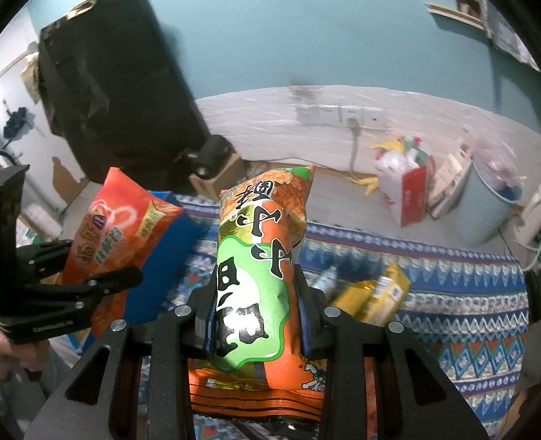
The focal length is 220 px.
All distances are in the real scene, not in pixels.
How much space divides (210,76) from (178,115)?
0.235 metres

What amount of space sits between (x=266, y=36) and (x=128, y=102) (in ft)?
1.871

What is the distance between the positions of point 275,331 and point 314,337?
1.5cm

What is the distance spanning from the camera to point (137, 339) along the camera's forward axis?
0.061 m

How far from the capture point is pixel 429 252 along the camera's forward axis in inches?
10.20

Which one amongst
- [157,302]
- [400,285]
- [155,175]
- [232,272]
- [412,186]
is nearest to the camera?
[232,272]

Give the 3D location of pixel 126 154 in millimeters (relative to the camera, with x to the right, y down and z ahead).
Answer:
(-563, -258, 691)

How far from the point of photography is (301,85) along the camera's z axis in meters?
0.674

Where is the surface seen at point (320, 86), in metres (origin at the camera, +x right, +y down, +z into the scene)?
(0.183, -0.466, 0.649)

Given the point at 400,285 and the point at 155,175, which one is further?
the point at 155,175

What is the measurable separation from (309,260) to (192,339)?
0.273m

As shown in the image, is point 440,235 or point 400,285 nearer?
point 400,285

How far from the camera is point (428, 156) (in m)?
0.539

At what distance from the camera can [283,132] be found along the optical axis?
881mm

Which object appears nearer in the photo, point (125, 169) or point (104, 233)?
point (104, 233)

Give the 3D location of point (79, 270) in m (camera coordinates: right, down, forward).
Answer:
(-0.170, 0.047, 0.135)

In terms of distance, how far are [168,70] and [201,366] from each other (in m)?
1.049

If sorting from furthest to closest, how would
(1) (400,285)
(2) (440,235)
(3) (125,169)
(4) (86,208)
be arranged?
(4) (86,208) → (3) (125,169) → (2) (440,235) → (1) (400,285)

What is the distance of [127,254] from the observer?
0.148 meters

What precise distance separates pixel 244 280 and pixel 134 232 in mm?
117

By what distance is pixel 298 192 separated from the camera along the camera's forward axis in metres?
0.127

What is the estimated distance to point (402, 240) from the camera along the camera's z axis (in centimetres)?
28.6

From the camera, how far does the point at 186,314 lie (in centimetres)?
7.4
